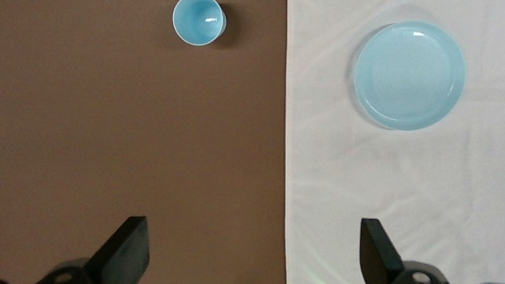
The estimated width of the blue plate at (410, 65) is 7.2 in.
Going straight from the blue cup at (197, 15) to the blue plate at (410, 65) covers 14.4 in.
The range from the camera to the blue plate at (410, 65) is 24.0 in.
